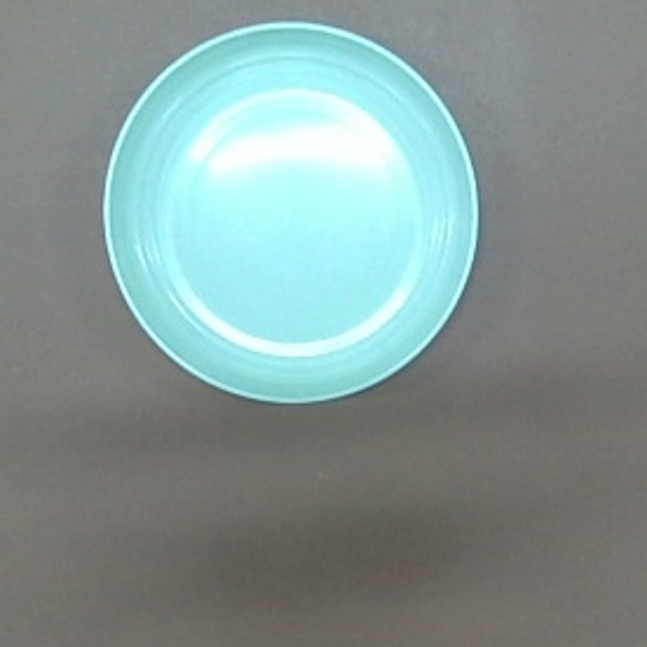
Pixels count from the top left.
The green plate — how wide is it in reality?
Around 19.8 centimetres

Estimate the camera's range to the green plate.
Around 49.9 centimetres

